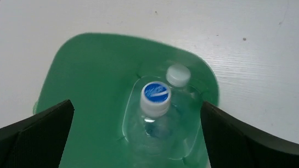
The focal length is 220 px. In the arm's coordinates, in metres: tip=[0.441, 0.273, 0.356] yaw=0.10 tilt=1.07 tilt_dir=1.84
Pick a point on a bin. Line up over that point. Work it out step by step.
Bin: at (84, 84)
Going straight down, the gripper lands at: (187, 112)
Gap right in the image ≈ -0.133 m
Gap up in the image ≈ 0.038 m
Image right, in the arm's axes = (cos(yaw), sin(yaw)) = (cos(0.10), sin(0.10)) = (0.995, 0.100)
Image up, in the arm's axes = (-sin(yaw), cos(yaw)) = (-0.100, 0.995)
Move = gap right · image right + gap up · image up = -0.133 · (0.995, 0.100) + 0.038 · (-0.100, 0.995) = (-0.136, 0.025) m
Target = tip + move = (0.441, 0.273) + (-0.136, 0.025) = (0.305, 0.298) m
Distance to move = √((-0.136)² + 0.025²) = 0.138 m
Lined up before moving (within 0.02 m)? 0.138 ≥ 0.02, so no
